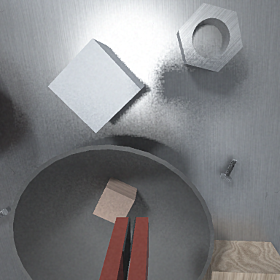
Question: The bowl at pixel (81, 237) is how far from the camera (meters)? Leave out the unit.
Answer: 0.223

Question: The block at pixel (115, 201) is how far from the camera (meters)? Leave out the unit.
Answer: 0.193

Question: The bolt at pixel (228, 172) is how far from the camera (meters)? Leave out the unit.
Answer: 0.198

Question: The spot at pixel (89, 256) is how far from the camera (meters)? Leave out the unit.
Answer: 0.222

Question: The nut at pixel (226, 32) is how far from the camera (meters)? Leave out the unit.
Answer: 0.161

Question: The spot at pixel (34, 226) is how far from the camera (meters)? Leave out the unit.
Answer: 0.197

